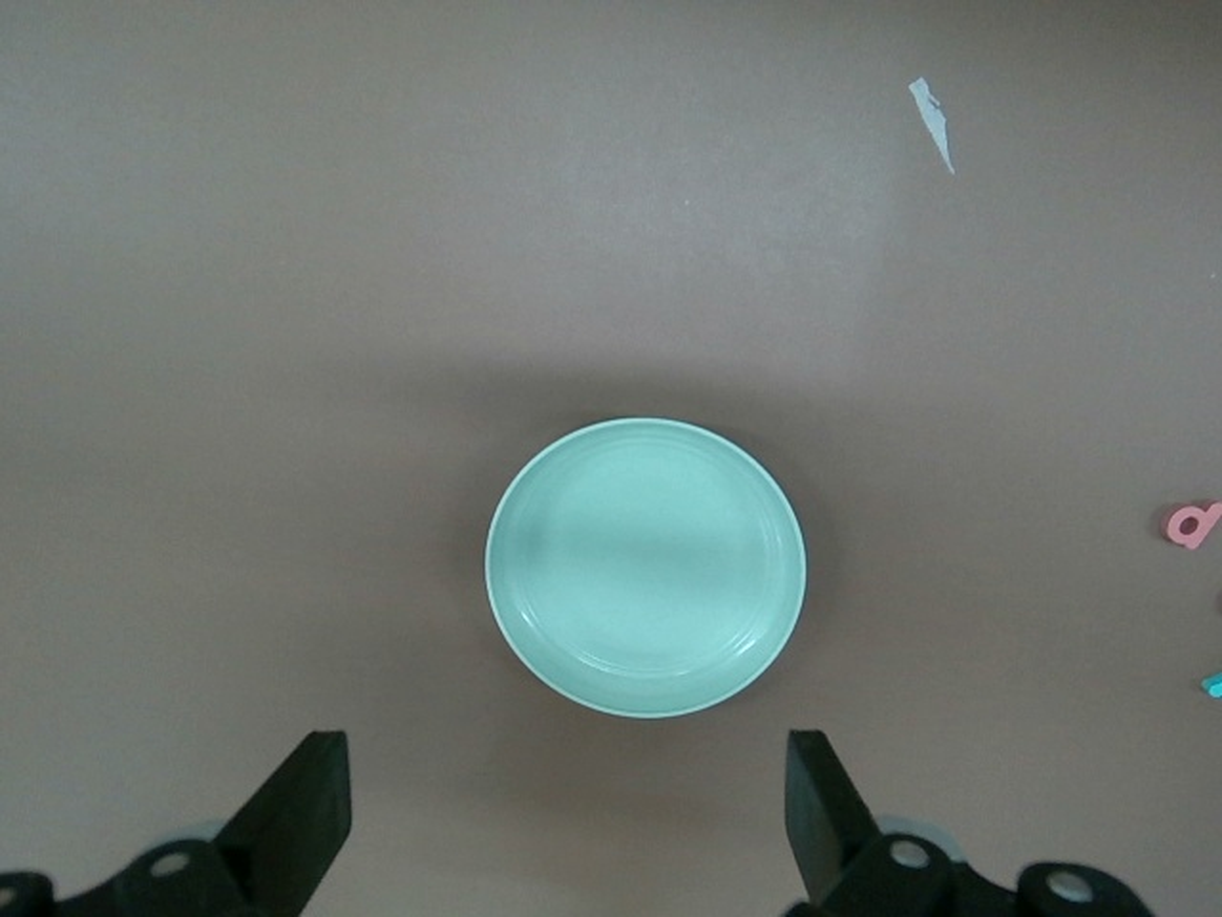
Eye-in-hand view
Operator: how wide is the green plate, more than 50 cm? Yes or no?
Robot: no
